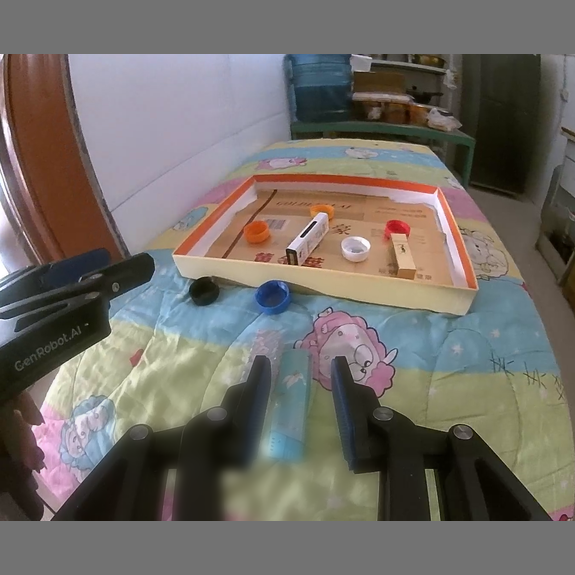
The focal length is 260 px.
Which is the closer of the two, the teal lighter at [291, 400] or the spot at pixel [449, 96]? teal lighter at [291, 400]
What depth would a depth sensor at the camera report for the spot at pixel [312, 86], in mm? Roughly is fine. 900
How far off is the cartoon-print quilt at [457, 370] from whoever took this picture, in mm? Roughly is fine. 167
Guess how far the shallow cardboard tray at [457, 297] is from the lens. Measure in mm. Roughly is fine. 191
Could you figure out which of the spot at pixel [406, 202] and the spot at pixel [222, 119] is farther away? spot at pixel [222, 119]
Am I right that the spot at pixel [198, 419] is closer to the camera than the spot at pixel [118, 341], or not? Yes
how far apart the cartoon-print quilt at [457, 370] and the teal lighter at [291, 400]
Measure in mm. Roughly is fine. 130
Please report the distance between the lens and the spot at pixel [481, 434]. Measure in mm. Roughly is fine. 126
